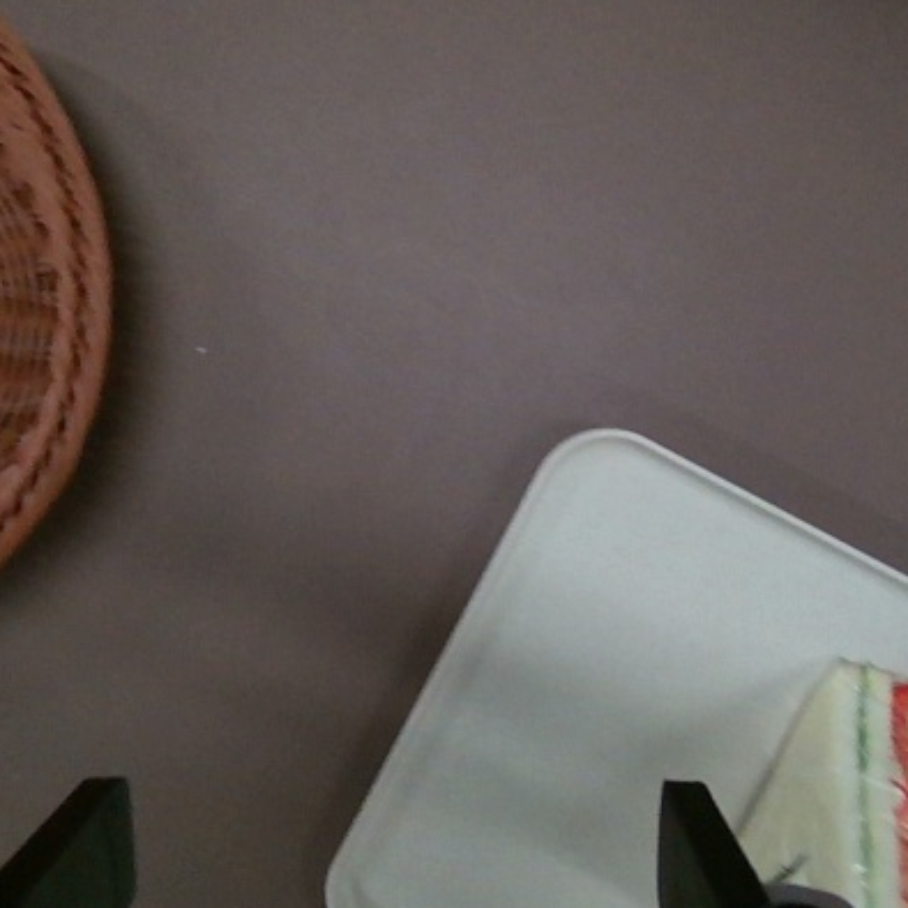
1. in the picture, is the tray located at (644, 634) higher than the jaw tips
Yes.
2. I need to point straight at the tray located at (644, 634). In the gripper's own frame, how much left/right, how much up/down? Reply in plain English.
In the gripper frame, pointing the fingers straight at the tray located at (644, 634) calls for a shift of 91 mm to the right and 43 mm down.
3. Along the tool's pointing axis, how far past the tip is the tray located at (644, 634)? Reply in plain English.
The tray located at (644, 634) lies ahead of the gripper tips, along the gripper axis, by 230 mm.
